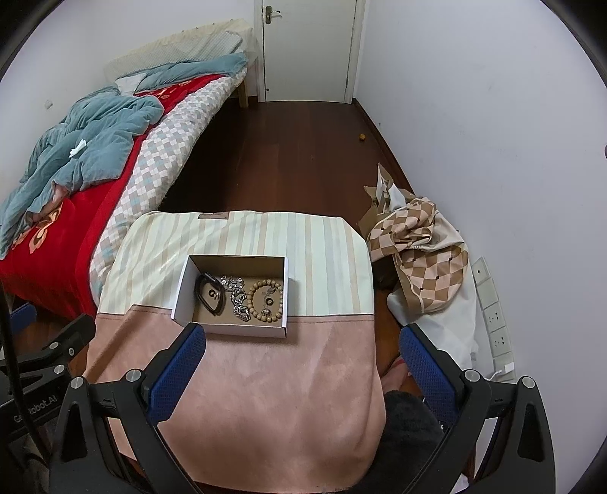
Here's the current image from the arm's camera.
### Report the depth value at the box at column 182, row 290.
~0.350 metres.

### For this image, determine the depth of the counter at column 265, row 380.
~0.340 metres.

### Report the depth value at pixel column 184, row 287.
~0.361 metres.

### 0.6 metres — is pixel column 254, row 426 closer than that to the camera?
Yep.

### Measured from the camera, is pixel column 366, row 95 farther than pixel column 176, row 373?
Yep.

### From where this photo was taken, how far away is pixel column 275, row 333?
~0.355 metres.

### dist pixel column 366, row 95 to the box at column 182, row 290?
~2.068 metres.

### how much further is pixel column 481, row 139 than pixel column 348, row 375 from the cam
~0.217 metres.

